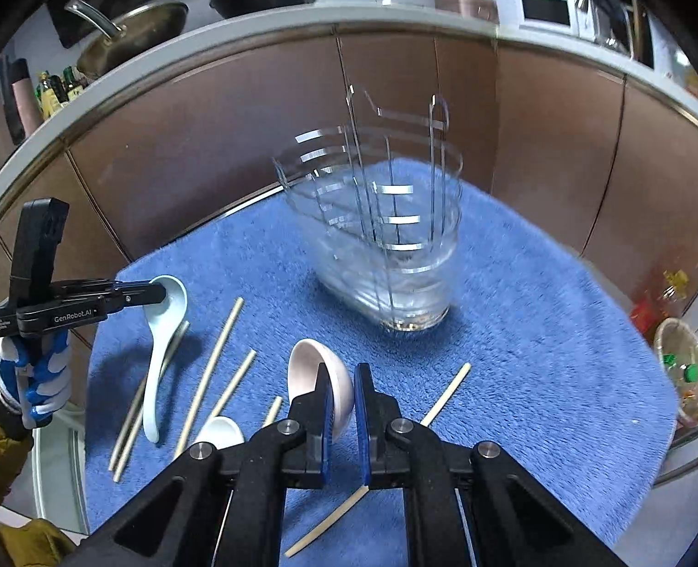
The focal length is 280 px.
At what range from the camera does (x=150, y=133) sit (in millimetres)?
366

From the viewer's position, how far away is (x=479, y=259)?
0.28 metres

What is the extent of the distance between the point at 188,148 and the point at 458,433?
0.59m

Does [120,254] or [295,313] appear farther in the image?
[120,254]

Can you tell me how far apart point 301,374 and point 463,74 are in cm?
90.7

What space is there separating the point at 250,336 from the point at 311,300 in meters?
0.07

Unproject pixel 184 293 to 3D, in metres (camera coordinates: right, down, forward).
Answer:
(-0.154, 0.008, 0.233)

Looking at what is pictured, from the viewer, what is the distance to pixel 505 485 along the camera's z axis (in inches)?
1.89

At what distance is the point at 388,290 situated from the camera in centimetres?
20.3

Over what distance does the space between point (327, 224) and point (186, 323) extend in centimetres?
20.4

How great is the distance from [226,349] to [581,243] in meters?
1.06

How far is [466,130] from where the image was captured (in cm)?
76.3

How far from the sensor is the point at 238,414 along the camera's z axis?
199 millimetres

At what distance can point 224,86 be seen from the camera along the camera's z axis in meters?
0.39

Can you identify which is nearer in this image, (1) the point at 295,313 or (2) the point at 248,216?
(1) the point at 295,313

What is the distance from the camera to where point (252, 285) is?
303 mm

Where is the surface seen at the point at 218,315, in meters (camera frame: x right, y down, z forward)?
(-0.141, 0.033, 0.280)

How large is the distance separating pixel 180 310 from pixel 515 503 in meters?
0.28

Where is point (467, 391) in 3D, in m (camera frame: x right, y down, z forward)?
(0.090, 0.080, 0.188)

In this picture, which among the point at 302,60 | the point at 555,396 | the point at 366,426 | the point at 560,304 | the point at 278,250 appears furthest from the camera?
the point at 302,60

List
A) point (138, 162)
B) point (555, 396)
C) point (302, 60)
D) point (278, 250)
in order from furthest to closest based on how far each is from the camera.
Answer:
point (302, 60)
point (138, 162)
point (278, 250)
point (555, 396)

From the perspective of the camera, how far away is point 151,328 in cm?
22.0

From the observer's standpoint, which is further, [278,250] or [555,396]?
[278,250]
